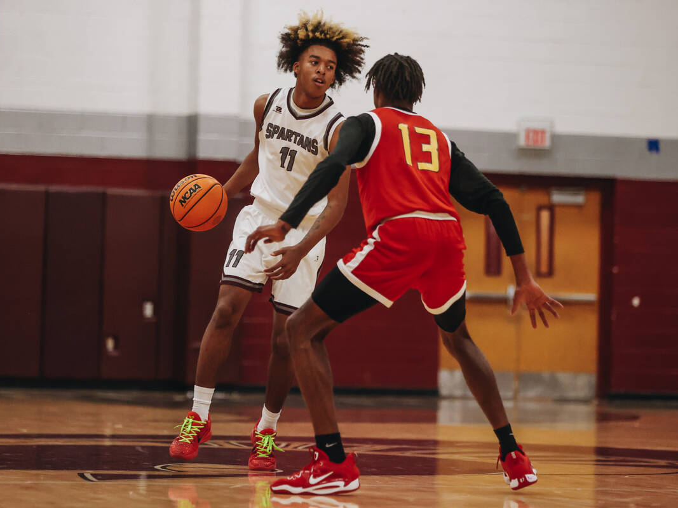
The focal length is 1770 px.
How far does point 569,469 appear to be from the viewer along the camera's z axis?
8.59 metres

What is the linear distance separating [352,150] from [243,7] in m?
10.8

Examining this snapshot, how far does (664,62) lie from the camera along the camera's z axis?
60.4 ft

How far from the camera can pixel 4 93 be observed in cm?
1697

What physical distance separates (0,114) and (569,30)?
19.3 feet

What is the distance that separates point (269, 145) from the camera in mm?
8504

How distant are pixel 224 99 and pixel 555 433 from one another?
6018 millimetres

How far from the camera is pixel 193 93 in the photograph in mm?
17327

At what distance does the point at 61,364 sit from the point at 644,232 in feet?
20.3

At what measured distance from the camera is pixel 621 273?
1838cm

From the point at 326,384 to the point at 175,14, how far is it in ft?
36.9

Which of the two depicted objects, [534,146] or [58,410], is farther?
[534,146]

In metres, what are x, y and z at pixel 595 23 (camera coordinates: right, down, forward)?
(2.67, -2.39, 18.32)

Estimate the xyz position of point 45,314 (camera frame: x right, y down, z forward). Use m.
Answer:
(-2.79, 0.58, 16.82)

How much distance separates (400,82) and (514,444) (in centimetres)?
151

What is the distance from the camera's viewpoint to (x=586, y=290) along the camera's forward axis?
18507 millimetres

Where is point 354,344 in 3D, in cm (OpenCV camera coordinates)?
(15, 91, 1775)

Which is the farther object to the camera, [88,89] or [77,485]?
[88,89]

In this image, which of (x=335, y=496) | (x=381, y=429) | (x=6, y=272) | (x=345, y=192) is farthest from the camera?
(x=6, y=272)

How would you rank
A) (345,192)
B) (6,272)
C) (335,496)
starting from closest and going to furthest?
(335,496) → (345,192) → (6,272)

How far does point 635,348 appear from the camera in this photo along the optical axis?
60.3 feet

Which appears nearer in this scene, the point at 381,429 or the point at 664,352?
the point at 381,429

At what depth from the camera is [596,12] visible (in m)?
18.3
